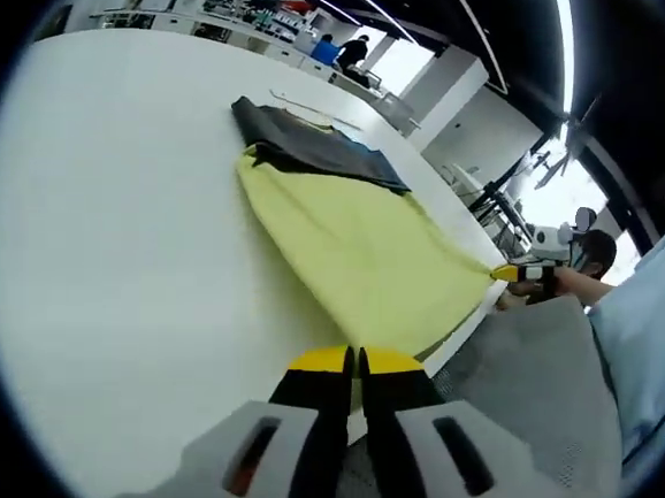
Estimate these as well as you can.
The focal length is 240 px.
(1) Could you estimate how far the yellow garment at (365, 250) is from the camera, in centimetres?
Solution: About 23 centimetres.
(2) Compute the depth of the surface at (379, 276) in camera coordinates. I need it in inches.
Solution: About 8 inches.
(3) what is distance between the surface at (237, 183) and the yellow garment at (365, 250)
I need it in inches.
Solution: About 6 inches.
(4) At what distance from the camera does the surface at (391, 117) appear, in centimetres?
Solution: About 266 centimetres.
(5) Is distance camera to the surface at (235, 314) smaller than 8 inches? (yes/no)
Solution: Yes.
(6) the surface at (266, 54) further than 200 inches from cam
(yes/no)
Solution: No.
